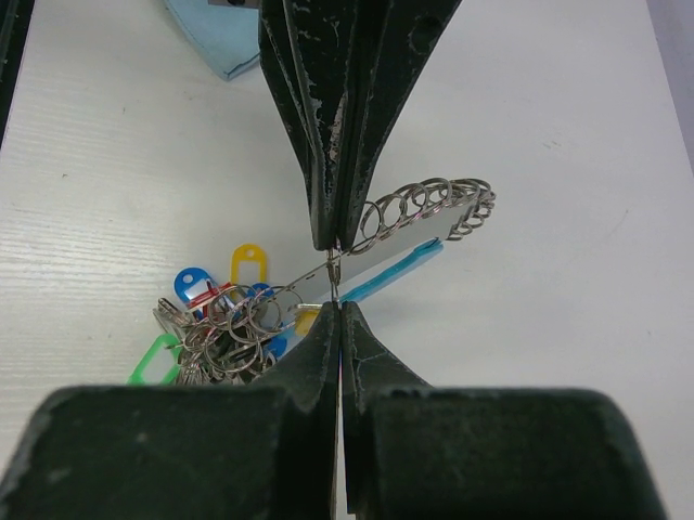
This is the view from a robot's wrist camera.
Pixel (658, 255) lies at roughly 45.1 centimeters from the camera.
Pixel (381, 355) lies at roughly 9.4 centimeters from the camera.
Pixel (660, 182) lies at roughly 49.2 centimeters from the camera.
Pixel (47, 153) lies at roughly 24.9 centimeters from the camera.
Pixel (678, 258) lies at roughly 46.3 centimeters from the camera.
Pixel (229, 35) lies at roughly 31.2 centimeters from the camera.
